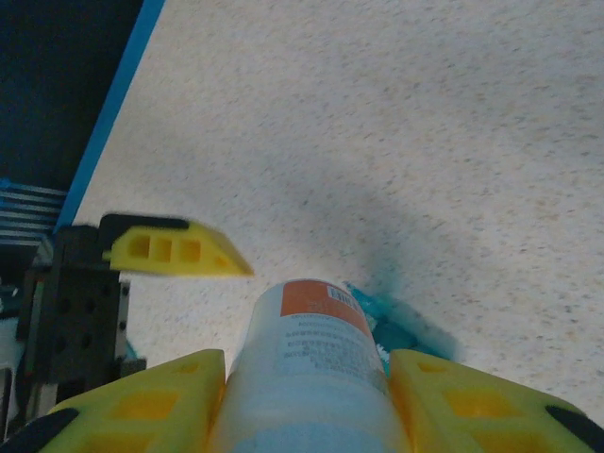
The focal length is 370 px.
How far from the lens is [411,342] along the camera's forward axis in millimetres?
273

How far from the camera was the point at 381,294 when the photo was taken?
0.307 m

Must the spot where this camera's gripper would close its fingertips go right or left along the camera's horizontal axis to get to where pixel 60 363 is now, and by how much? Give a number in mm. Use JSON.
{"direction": "left", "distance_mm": 109}

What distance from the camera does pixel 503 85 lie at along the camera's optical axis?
27.1cm

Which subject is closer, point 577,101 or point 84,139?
point 577,101

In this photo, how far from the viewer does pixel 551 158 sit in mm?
249

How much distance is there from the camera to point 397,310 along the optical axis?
29.8cm

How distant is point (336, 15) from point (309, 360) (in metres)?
0.373

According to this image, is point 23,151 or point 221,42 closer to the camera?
point 221,42

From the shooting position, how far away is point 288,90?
387mm

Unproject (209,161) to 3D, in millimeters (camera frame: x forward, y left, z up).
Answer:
(445, 114, 83)

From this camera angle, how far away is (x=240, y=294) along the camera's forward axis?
0.394m

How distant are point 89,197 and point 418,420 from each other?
2.144ft

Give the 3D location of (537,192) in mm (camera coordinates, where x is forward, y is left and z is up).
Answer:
(252, -161, 26)

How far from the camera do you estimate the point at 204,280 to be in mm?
427

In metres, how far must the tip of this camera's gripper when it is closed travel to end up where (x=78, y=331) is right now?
0.135

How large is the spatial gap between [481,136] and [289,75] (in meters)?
0.208

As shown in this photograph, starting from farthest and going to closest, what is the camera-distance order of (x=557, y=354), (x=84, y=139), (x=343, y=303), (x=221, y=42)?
(x=84, y=139), (x=221, y=42), (x=557, y=354), (x=343, y=303)

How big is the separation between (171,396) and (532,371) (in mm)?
257

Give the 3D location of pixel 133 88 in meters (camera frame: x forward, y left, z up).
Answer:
(0.560, 0.259, 0.217)

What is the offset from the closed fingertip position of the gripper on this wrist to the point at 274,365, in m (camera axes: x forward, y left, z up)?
(-0.014, 0.008, 0.006)

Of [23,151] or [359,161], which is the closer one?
[359,161]

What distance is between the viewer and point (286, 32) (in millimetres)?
397

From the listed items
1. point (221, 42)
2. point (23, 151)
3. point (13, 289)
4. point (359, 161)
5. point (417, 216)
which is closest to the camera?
point (417, 216)

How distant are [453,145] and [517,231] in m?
0.081

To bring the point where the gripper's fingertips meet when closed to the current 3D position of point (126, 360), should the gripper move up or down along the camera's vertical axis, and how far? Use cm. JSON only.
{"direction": "down", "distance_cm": 3.9}

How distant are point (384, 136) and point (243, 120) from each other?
0.575 ft
